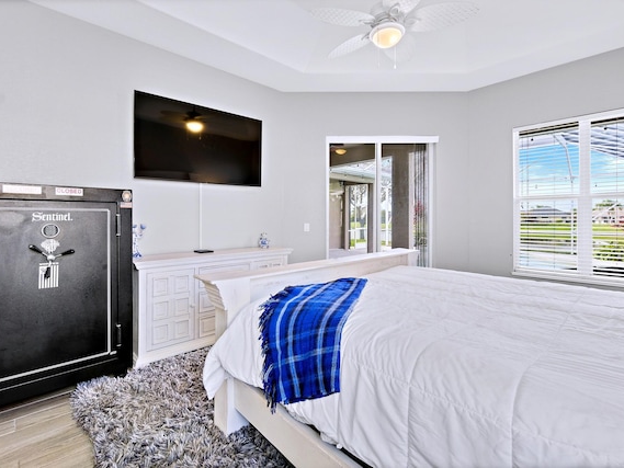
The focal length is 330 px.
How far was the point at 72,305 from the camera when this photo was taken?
221cm

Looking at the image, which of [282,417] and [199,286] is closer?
[282,417]

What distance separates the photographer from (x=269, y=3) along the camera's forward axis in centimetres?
278

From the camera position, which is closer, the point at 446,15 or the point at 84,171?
the point at 446,15

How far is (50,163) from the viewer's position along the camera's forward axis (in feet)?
8.10

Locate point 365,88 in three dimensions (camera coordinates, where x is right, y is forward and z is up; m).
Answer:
(0.64, 3.99, 1.75)

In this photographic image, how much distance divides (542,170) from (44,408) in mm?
4841

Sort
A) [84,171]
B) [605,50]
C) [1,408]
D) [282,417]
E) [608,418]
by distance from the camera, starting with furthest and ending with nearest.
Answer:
[605,50] > [84,171] > [1,408] > [282,417] > [608,418]

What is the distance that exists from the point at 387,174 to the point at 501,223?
143 centimetres

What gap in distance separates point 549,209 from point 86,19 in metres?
4.68

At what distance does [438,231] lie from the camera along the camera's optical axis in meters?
4.23

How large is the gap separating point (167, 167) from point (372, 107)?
255 centimetres

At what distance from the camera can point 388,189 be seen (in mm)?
4328

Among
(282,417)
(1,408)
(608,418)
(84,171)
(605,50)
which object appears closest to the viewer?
(608,418)

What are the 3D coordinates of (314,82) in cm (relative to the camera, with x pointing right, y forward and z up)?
(2, 382, 174)

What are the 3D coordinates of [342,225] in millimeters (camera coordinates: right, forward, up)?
(400, 4377, 116)

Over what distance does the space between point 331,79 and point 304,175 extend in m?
1.14

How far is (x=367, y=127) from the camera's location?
13.7 ft

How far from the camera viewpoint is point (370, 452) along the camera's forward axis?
1059mm

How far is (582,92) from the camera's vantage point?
10.9 ft

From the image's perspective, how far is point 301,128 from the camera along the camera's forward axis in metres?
4.15

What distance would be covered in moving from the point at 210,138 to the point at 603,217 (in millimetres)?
3963

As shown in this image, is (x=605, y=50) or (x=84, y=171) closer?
(x=84, y=171)
